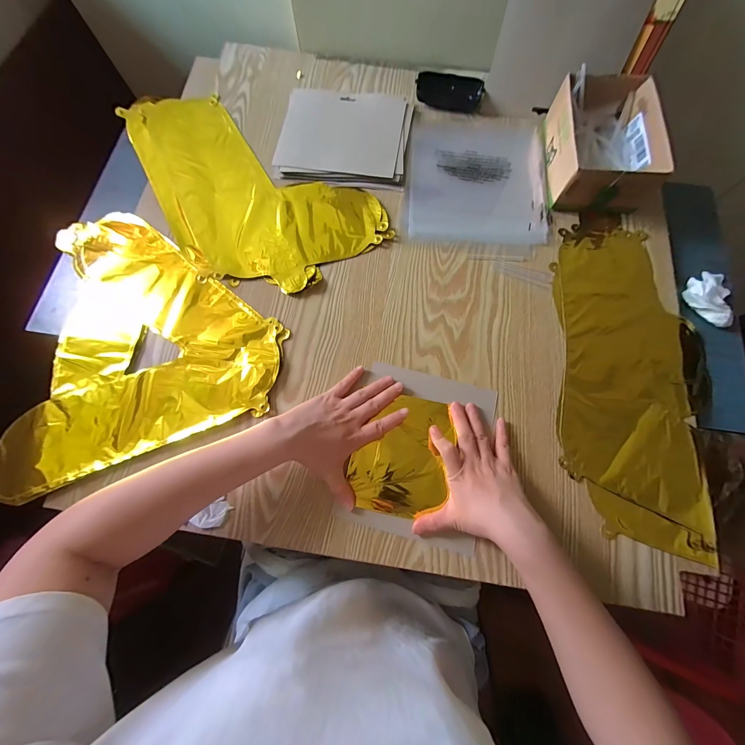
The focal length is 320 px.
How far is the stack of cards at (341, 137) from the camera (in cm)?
51.0
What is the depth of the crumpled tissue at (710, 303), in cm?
44.1
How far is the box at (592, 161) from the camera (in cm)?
47.9
